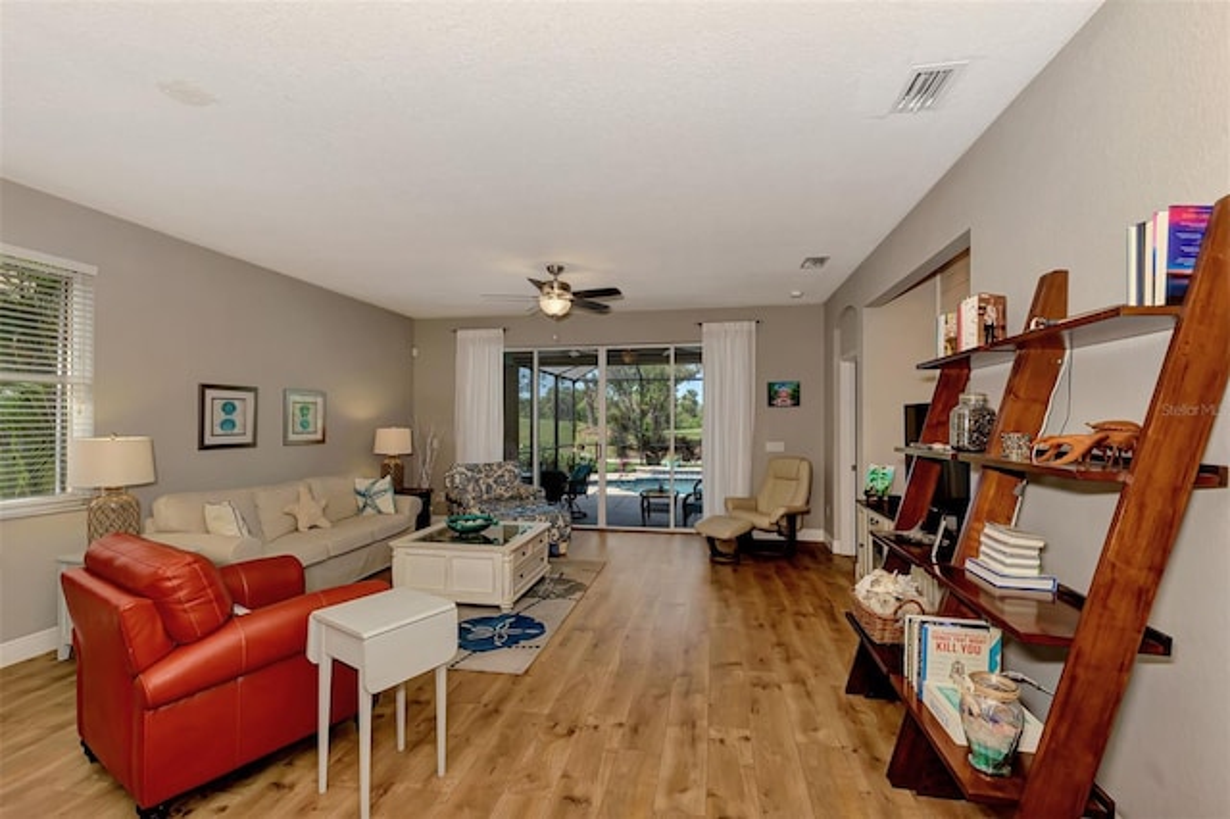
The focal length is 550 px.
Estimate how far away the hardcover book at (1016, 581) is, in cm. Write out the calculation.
Edge pixels: (964, 567), (1057, 589)
Physical size ≈ 31.7 cm
Size in pixels = √((1057 - 964)² + (589 - 567)²) = 96 px
Distance from the camera = focal length × physical size / size in pixels = 550 × 31.7 / 96 = 181.6 cm
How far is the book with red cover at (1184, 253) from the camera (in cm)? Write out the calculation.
Edge pixels: (1186, 204), (1175, 305)
Physical size ≈ 24.3 cm
Size in pixels = √((1186 - 1175)² + (305 - 204)²) = 102 px
Distance from the camera = focal length × physical size / size in pixels = 550 × 24.3 / 102 = 131.0 cm
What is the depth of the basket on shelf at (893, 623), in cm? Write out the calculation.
Edge pixels: (849, 610), (925, 612)
Physical size ≈ 33.4 cm
Size in pixels = √((925 - 849)² + (612 - 610)²) = 76 px
Distance from the camera = focal length × physical size / size in pixels = 550 × 33.4 / 76 = 241.7 cm
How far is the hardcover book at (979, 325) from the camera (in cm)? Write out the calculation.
Edge pixels: (982, 293), (982, 346)
Physical size ≈ 20.7 cm
Size in pixels = 346 - 293 = 53 px
Distance from the camera = focal length × physical size / size in pixels = 550 × 20.7 / 53 = 214.8 cm
